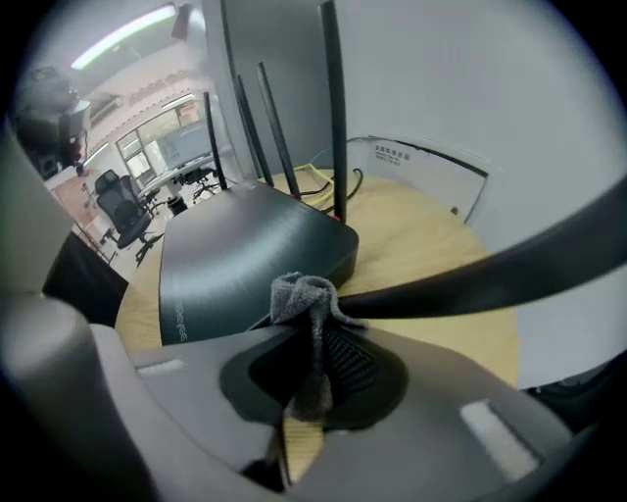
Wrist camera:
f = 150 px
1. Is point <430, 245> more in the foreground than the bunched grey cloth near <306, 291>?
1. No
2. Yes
1.
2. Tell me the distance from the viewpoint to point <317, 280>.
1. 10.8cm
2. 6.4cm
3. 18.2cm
1.
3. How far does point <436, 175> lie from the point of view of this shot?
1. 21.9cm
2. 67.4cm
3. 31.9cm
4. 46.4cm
1.
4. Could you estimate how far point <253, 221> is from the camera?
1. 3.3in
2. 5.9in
2.
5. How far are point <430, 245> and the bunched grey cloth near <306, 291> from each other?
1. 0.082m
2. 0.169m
2.
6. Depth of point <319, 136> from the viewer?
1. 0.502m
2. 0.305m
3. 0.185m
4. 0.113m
1.
